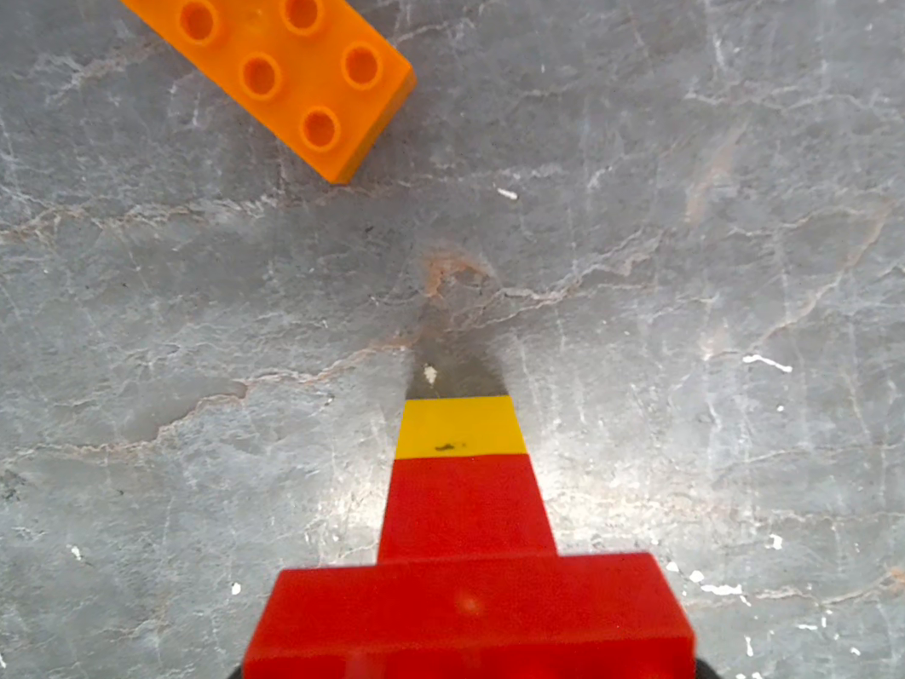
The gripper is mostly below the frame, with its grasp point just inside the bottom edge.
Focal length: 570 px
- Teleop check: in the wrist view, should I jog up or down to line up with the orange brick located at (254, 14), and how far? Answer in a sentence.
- In the wrist view, the vertical jog that puts the tool tip in line with the orange brick located at (254, 14) is 9.4 cm up.
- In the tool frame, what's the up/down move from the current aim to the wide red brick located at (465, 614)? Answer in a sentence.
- In the gripper frame, the vertical correction needed to align with the wide red brick located at (465, 614) is 1.5 cm up.
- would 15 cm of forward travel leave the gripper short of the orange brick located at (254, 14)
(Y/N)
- N.
